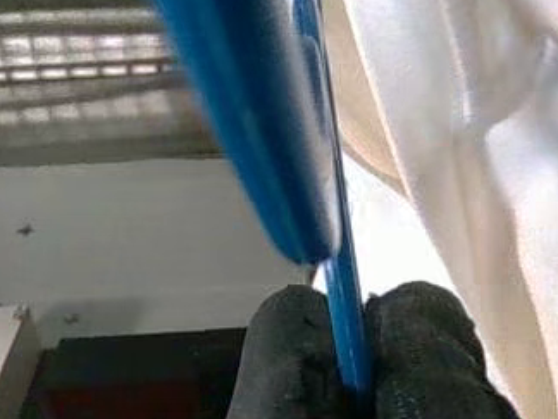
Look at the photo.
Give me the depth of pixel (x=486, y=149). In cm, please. It's 18.8 cm away.
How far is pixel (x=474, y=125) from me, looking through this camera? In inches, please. 7.5 in from the camera.
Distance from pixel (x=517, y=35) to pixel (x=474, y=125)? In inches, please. Looks like 1.2 in.
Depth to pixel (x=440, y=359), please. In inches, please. 2.8 in or so.
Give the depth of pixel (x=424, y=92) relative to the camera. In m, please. About 0.210 m from the camera.
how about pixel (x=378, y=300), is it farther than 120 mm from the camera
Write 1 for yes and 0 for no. 0
